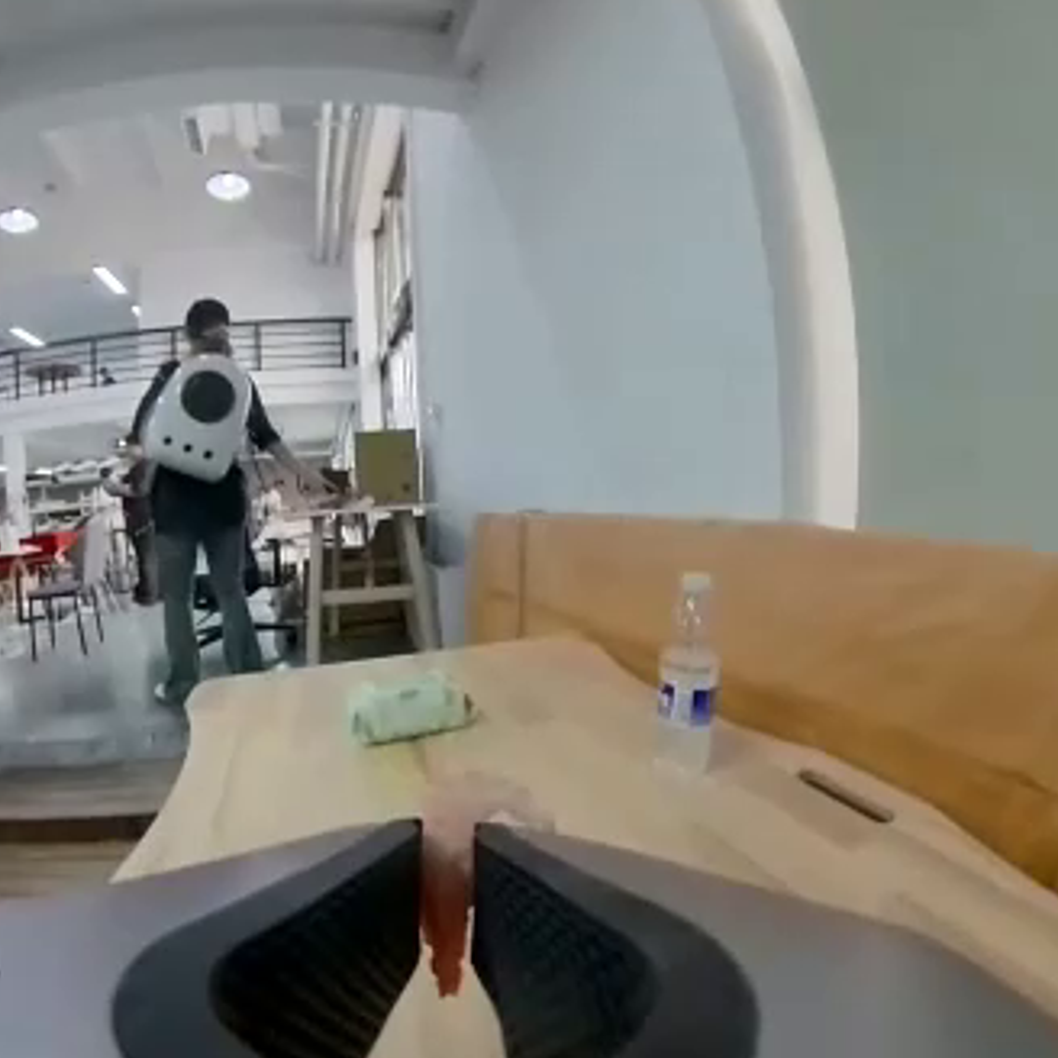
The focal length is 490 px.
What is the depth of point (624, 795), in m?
0.50
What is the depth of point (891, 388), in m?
0.56
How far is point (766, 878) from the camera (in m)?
0.34
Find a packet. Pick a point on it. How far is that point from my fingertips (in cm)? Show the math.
Where the fingertips would meet: at (431, 821), depth ≈ 10.7 cm
Packet: at (408, 711), depth ≈ 65.2 cm
Ahead = object depth - fingertip depth = 65.2 - 10.7 = 54.5 cm
Right of the fingertips ≈ -6.6 cm
Down from the fingertips ≈ 11.0 cm
Distance = √(ahead² + right² + down²) = √(54.5² + (-6.6)² + 11.0²) = 56.0 cm
